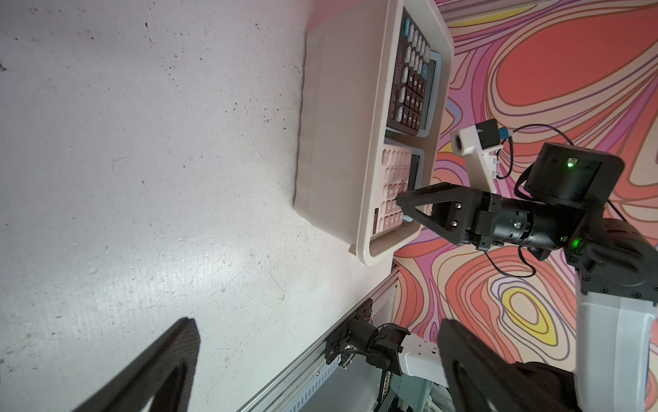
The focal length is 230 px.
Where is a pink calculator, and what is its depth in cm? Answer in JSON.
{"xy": [396, 155], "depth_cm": 31.2}
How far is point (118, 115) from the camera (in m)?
0.18
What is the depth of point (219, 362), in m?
0.31
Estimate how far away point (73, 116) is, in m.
0.17
